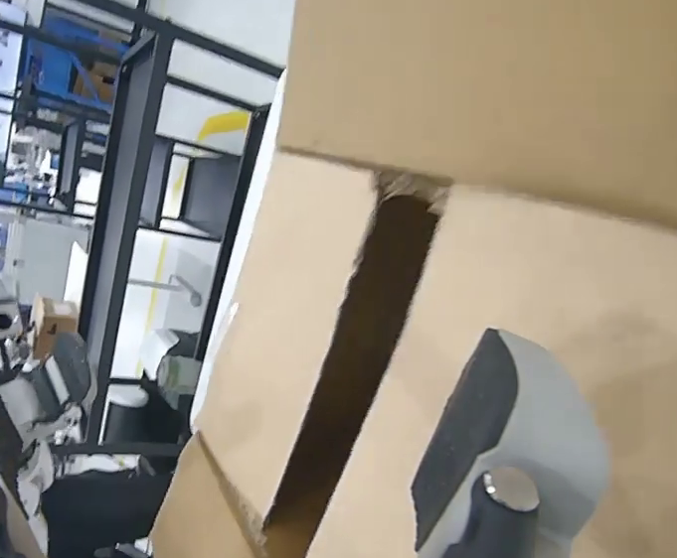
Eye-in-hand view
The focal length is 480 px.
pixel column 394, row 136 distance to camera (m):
0.233
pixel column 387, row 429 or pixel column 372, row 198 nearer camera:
pixel column 387, row 429
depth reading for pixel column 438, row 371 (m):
0.188
